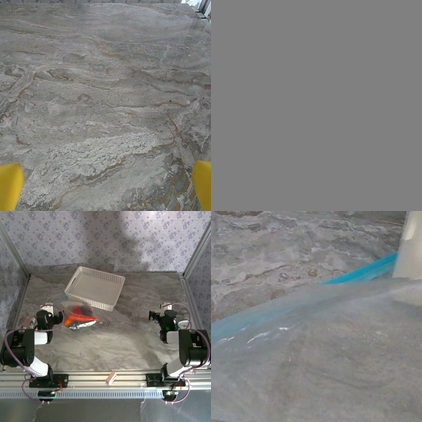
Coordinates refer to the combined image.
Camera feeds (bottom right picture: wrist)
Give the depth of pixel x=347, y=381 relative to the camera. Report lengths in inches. 7.3
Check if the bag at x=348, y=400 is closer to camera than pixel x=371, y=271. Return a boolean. True
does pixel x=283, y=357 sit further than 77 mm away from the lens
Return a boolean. True
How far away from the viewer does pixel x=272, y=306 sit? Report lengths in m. 0.219
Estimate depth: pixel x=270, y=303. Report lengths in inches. 8.7
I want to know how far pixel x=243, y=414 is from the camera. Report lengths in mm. 165
